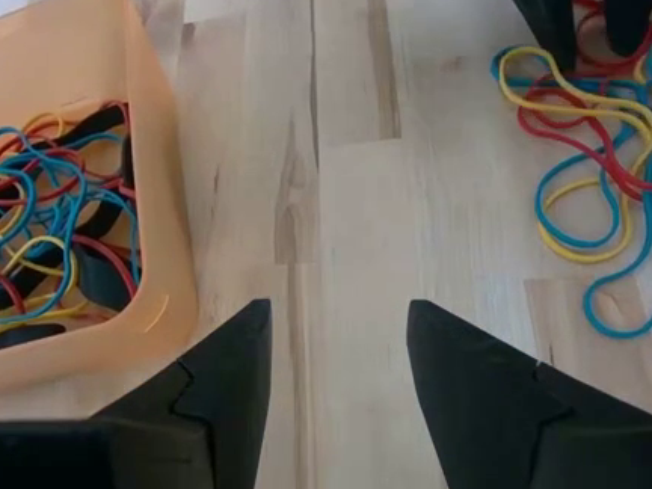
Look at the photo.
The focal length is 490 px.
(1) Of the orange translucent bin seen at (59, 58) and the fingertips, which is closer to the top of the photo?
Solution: The orange translucent bin seen at (59, 58)
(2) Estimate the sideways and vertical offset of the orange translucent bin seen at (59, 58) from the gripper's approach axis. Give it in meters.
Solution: Left by 0.144 m; up by 0.056 m
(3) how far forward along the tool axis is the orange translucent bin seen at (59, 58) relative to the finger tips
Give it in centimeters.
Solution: 19.3 cm
